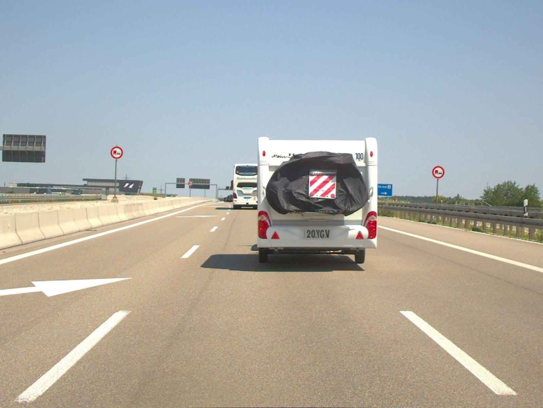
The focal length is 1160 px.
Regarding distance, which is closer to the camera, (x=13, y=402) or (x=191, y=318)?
(x=13, y=402)

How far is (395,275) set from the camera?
68.7 ft

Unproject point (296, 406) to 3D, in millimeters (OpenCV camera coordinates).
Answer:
(174, 1412, 8200)

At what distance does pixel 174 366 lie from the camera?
1007cm

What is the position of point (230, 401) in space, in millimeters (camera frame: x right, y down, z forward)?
(-295, 1405, 8372)

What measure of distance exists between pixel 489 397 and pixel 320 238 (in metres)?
12.1

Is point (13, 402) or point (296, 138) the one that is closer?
point (13, 402)

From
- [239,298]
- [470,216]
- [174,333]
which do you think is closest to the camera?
[174,333]

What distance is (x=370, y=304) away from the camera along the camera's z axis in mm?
15678

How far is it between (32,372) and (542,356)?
15.3 feet

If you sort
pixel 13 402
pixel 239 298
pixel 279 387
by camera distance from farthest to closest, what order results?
pixel 239 298
pixel 279 387
pixel 13 402

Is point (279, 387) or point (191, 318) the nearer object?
point (279, 387)

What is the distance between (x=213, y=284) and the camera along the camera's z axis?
1876 cm

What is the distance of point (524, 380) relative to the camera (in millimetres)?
9390

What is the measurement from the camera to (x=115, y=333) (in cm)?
1234

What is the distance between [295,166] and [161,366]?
1054 cm

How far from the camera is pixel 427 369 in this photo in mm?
10001

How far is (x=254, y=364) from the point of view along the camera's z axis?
10.1m

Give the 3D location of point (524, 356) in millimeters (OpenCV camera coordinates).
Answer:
(2359, 1408, 10822)

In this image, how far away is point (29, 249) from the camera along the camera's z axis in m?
28.1

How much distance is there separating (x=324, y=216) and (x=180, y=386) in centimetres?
1178

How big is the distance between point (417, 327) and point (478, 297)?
412cm

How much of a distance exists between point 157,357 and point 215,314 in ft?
11.7
